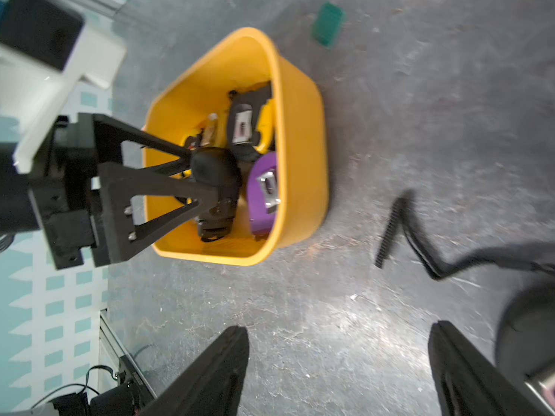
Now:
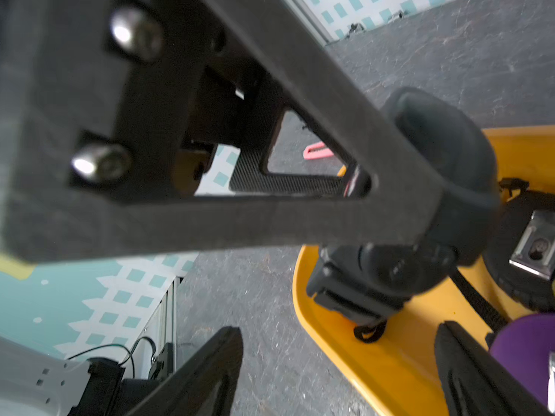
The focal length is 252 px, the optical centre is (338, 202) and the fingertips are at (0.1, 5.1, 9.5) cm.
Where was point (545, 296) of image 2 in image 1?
[253, 152]
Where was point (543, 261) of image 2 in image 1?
[245, 135]
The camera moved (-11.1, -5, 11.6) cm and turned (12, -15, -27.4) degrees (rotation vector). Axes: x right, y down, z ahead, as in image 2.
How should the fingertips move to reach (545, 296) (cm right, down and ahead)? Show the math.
Same point in image 1: (253, 152)
Lens distortion: small
Without the rotation = (253, 152) rotated by (-12, 15, 27.4) degrees = (339, 189)
Disparity in x = 339 - 545 = -206 px
Pixels from centre = 339 - 338 = 1 px
Depth = (focal length × move right - pixels from centre × move ahead) / disparity = (252 × (-11.1) - 1 × 11.6) / (-206) = (-2797.2 - 11.6) / (-206) = -2808.8 / (-206) = 13.6 cm
Right of the camera ≈ 11.3 cm
Down from the camera ≈ 4.8 cm
Offset = (right, down, depth) - fingertips = (11.3, 4.8, 13.6) - (0.1, 5.1, 9.5) = (11.2, -0.3, 4.1) cm
If I closed now, would that point be between the fingertips? no
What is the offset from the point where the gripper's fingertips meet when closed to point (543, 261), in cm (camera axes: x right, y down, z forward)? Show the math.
Same point in image 1: (245, 135)
Lens distortion: small
Without the rotation = (245, 135) rotated by (-12, 15, 27.4) degrees = (340, 172)
Disparity in x = 340 - 543 = -203 px
Pixels from centre = 340 - 338 = 2 px
Depth = (focal length × move right - pixels from centre × move ahead) / disparity = (252 × (-11.1) - 2 × 11.6) / (-203) = (-2797.2 - 23.2) / (-203) = -2820.4 / (-203) = 13.9 cm
Right of the camera ≈ 11.4 cm
Down from the camera ≈ 3.0 cm
Offset = (right, down, depth) - fingertips = (11.4, 3.0, 13.9) - (0.1, 5.1, 9.5) = (11.3, -2.1, 4.4) cm
If I closed now, would that point be between the fingertips? no
